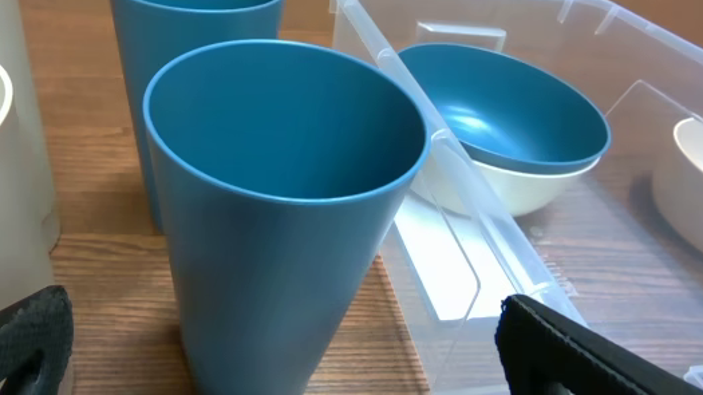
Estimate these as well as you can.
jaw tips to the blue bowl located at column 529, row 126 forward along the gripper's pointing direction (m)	0.272
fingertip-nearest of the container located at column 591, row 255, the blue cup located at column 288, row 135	blue cup
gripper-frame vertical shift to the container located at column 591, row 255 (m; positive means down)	0.144
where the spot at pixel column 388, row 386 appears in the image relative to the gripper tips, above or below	below
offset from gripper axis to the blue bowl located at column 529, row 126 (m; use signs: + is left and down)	[-0.206, 0.068]
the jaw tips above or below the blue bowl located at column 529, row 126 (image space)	below
